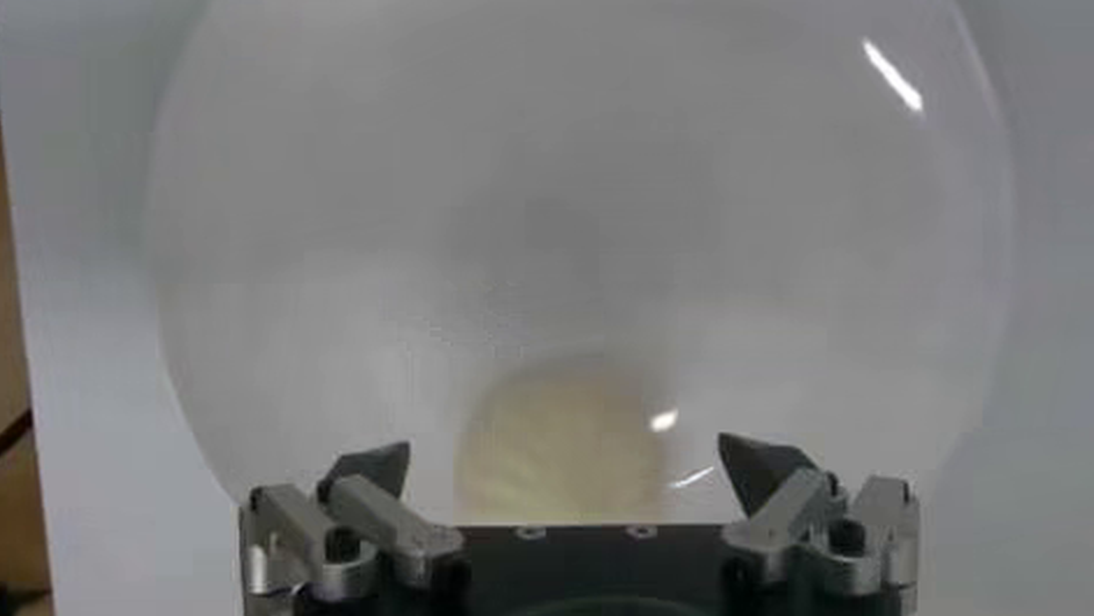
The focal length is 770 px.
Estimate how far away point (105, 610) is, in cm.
30.1
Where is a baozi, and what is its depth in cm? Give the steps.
Pixel: (570, 442)
Endpoints: (461, 443), (663, 443)
Size in the image = 663 − 461 = 202 px
Real size ≈ 8.0 cm
Depth = focal length × real size ÷ size in the image = 770 × 8.0 ÷ 202 = 30.5 cm
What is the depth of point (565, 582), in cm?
14.8
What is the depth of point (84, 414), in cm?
29.2
